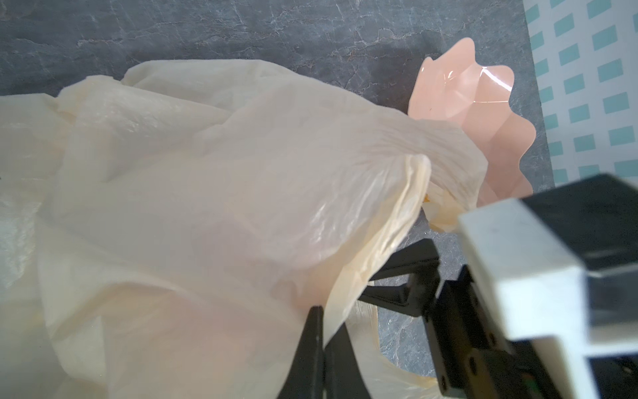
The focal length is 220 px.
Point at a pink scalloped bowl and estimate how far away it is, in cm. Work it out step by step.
Position in the image: (462, 92)
Edge pixels: (435, 60), (531, 186)
Size in the image = sqrt((531 - 435)^2 + (186 - 60)^2) = 158 px
Actual size: about 23.9 cm
Distance = focal length * actual size / size in the image = 220 * 23.9 / 158 = 33.3 cm
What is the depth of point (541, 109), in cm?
50.7
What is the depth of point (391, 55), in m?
0.346
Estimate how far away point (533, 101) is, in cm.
49.4
